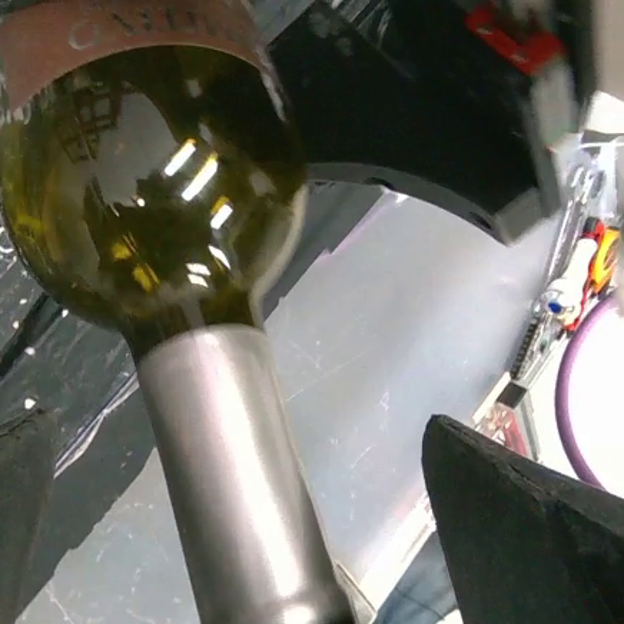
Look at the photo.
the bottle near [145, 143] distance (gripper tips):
7 centimetres.
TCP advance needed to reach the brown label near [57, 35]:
5 centimetres.
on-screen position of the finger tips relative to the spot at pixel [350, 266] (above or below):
Below.
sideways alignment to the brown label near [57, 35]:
Left by 4 centimetres.
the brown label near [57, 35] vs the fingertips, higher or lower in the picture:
Higher.
